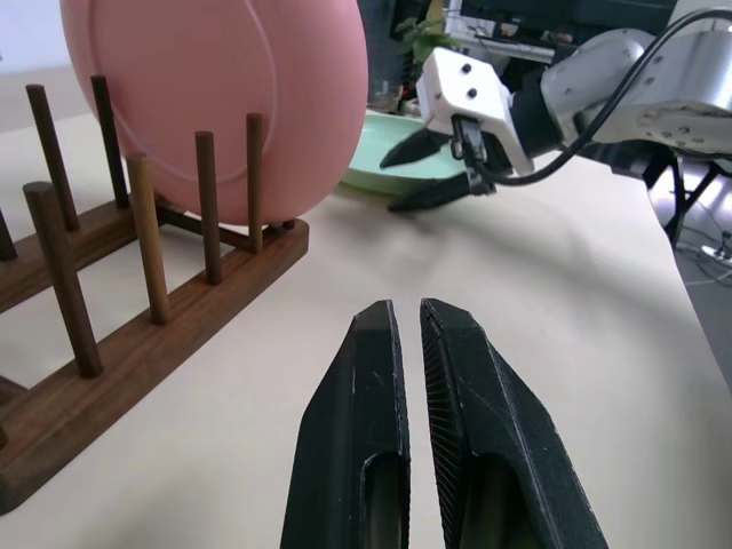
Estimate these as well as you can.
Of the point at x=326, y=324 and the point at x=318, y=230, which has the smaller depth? The point at x=326, y=324.
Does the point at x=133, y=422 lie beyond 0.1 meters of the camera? Yes.
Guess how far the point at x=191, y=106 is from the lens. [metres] About 0.240 meters.
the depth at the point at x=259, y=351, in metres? About 0.222 meters.
